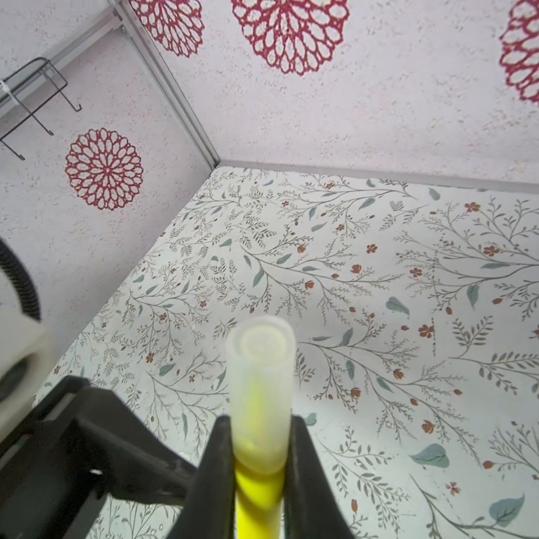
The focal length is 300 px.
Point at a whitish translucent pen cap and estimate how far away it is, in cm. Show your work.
Location: (265, 431)
Edges: (260, 316), (260, 473)
Apparent size = 473 - 316 = 157 px
True size ~ 3.6 cm
Depth = focal length * true size / apparent size = 300 * 3.6 / 157 = 6.9 cm
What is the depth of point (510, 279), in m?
0.363
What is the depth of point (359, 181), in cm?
56.8
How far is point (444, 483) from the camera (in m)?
0.286
